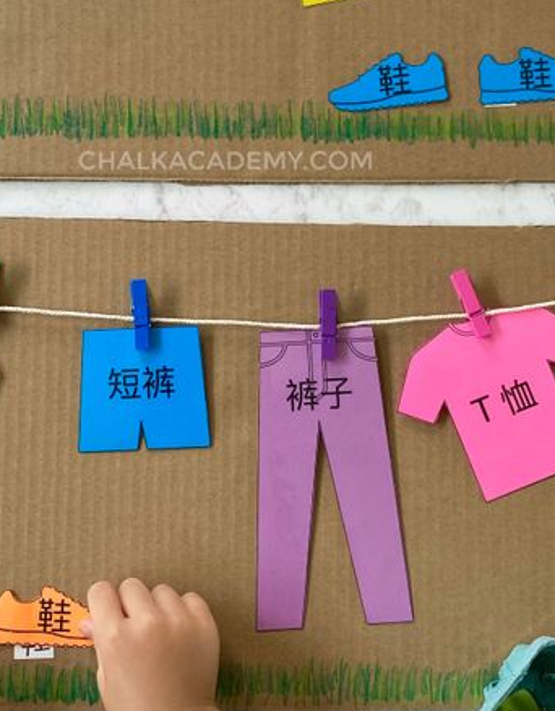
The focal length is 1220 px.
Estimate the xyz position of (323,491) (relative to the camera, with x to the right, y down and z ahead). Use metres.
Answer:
(0.03, 0.09, 0.80)

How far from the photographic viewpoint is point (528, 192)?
0.80m

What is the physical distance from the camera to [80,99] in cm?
78

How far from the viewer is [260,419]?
79 centimetres

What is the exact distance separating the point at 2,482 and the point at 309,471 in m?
0.20

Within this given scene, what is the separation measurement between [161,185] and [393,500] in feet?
0.83

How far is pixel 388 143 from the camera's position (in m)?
0.79

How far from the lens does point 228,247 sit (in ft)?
2.60

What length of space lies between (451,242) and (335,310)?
3.5 inches

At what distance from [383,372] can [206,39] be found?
0.25 meters

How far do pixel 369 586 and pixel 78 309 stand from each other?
26 centimetres

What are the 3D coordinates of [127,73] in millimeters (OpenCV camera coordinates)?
(-98, -184, 783)

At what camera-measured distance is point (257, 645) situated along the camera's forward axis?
80 centimetres

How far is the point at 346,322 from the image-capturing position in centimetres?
80

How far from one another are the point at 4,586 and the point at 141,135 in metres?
0.30

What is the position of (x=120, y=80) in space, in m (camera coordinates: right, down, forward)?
(-0.10, -0.18, 0.78)

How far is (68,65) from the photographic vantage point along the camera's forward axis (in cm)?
78

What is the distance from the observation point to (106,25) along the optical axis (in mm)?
781
